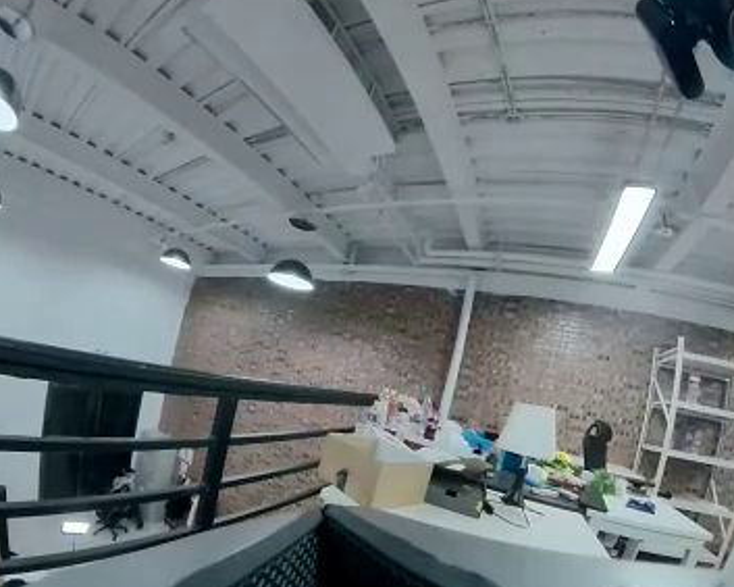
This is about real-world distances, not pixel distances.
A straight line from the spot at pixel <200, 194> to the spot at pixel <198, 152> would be 1.06 m long.
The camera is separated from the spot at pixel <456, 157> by 2.41 m.
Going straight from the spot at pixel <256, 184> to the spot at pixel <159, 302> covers 3.63 m.
